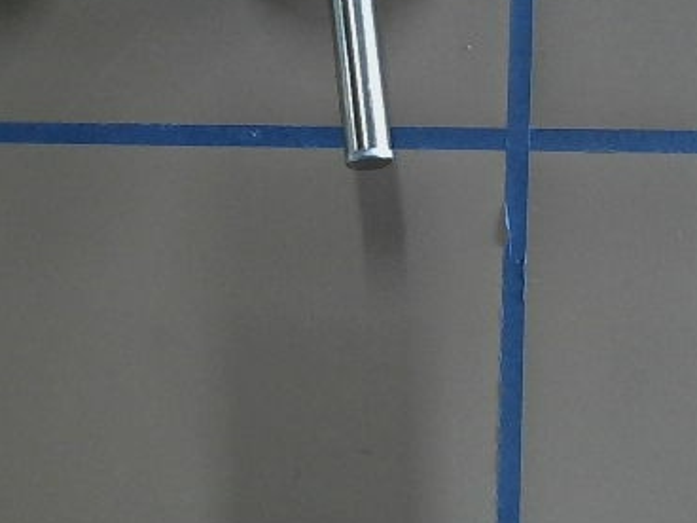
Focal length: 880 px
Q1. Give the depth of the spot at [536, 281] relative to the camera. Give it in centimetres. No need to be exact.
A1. About 38 centimetres

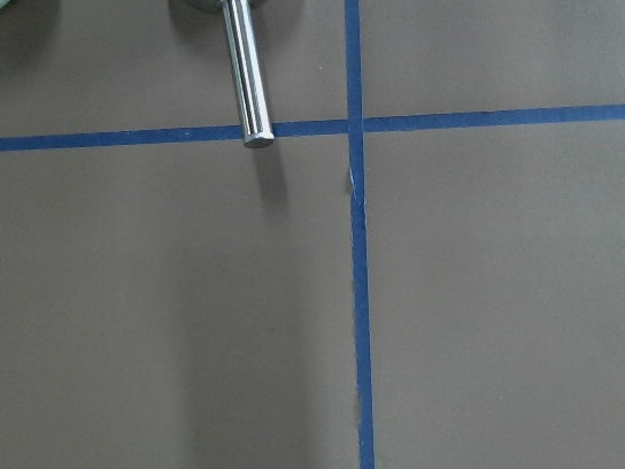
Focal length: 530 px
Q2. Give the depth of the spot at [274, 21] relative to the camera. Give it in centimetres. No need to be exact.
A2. About 37 centimetres

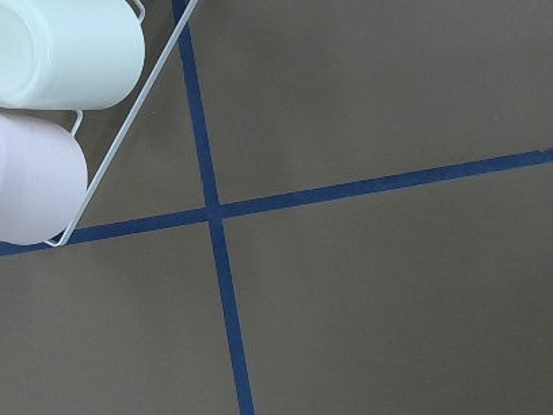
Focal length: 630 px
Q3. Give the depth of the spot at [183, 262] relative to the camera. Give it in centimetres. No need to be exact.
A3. About 45 centimetres

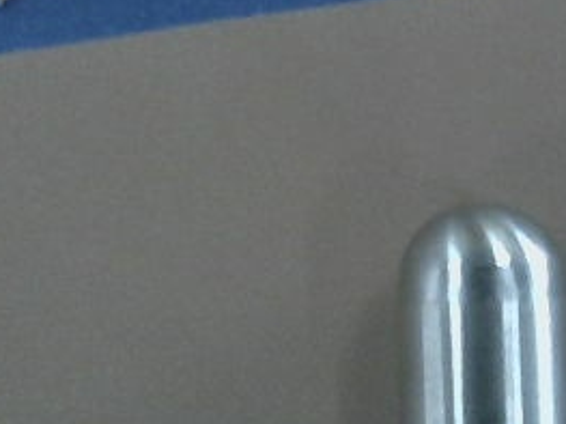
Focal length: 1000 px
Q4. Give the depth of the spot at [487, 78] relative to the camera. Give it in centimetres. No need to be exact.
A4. About 16 centimetres

